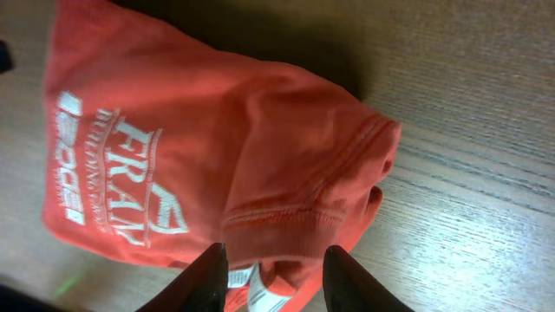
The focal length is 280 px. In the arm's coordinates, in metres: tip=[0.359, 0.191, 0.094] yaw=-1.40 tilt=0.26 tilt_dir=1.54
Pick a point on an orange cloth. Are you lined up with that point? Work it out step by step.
Orange cloth: pixel (214, 147)
Where the gripper would land: (297, 199)
Error right in the image ≈ -0.052 m
Error up in the image ≈ 0.013 m
Image right, in the arm's axes = (cos(yaw), sin(yaw)) = (cos(-1.40), sin(-1.40)) = (0.170, -0.985)
Image up, in the arm's axes = (-sin(yaw), cos(yaw)) = (0.985, 0.170)
Move = error right * image right + error up * image up = -0.052 * (0.170, -0.985) + 0.013 * (0.985, 0.170) = (0.004, 0.053) m
New position = tip + move = (0.359, 0.191) + (0.004, 0.053) = (0.363, 0.244) m
Distance to move = sqrt(0.004^2 + 0.053^2) = 0.053 m
Lined up (within 0.02 m)? 0.053 >= 0.02, so no
